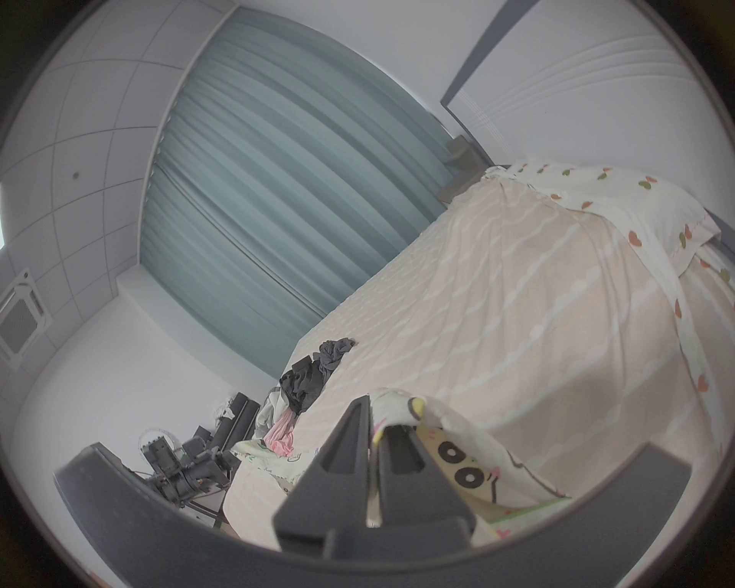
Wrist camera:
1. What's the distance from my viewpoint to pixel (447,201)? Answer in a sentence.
The camera is 115.9 centimetres from pixel (447,201).
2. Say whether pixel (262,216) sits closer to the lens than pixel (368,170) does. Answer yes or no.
No
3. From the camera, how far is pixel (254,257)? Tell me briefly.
Roughly 161.2 centimetres.
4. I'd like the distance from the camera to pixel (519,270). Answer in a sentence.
It's 27.4 centimetres away.
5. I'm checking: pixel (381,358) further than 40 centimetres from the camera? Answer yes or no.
Yes
